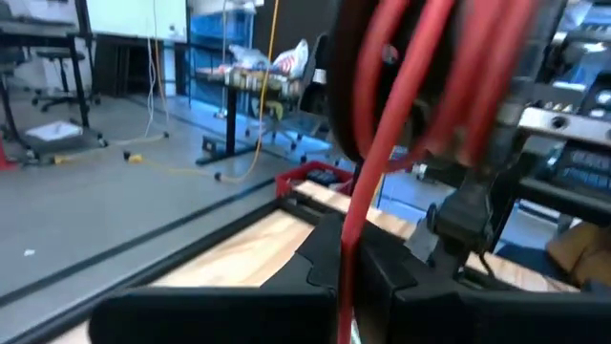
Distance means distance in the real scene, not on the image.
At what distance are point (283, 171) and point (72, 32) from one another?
2.20 meters

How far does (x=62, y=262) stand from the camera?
1542mm

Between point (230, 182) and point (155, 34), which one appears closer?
point (230, 182)

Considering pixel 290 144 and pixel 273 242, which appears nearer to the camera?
pixel 273 242

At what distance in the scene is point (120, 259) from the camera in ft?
5.31

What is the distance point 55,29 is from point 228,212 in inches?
91.67

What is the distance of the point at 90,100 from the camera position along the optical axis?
4.20 m

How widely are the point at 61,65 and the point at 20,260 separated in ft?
9.90

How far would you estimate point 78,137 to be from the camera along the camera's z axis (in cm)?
279.4

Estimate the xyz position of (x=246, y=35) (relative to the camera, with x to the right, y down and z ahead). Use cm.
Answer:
(-79.9, -180.4, 398.8)

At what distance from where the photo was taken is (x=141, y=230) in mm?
1860

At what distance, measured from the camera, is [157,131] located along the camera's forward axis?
349.5 cm

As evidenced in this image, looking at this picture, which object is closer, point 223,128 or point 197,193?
point 197,193

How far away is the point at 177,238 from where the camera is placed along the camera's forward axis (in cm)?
184.1

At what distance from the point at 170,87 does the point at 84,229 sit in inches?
139.46

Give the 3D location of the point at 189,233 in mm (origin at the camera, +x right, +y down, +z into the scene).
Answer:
(-736, 362, 1906)

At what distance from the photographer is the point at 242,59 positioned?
2.54 m
